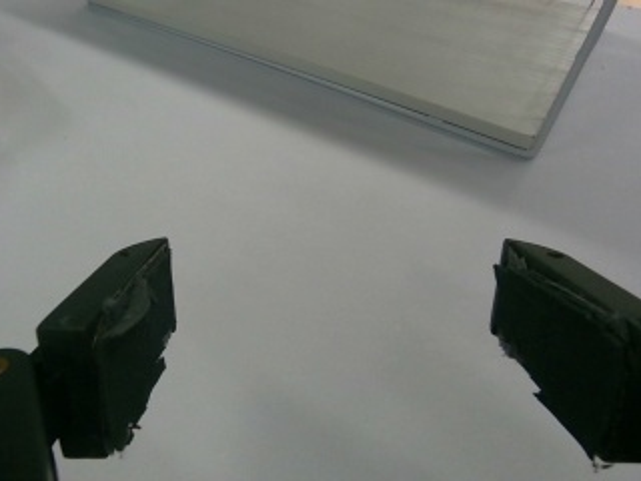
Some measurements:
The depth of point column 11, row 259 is 222 mm.
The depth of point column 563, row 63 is 280 mm.
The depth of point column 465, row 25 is 309 mm.
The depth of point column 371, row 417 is 176 mm.
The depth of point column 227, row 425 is 174 mm.
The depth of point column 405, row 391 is 182 mm.
